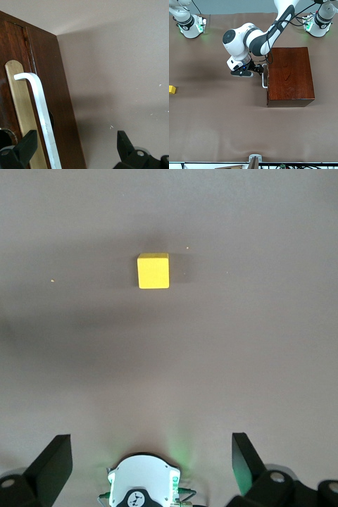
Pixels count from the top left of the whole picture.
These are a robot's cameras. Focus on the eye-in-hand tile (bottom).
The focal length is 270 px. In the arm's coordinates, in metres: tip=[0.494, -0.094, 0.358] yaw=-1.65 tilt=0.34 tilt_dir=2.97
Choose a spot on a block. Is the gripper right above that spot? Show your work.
Block: pixel (154, 271)
Spot straight below the gripper: (167, 283)
Gap right in the picture: about -0.020 m
Gap up in the picture: about 0.032 m
Picture right, in the arm's axes = (cos(yaw), sin(yaw)) = (cos(-1.65), sin(-1.65)) = (-0.079, -0.997)
Picture up, in the arm's axes = (-sin(yaw), cos(yaw)) = (0.997, -0.079)
Move = gap right * picture right + gap up * picture up = -0.020 * (-0.079, -0.997) + 0.032 * (0.997, -0.079) = (0.033, 0.017) m
New position = tip + move = (0.494, -0.094) + (0.033, 0.017) = (0.527, -0.077) m
Length of the move = sqrt(0.033^2 + 0.017^2) = 0.037 m
Lined up (within 0.02 m)? 0.037 >= 0.02, so no
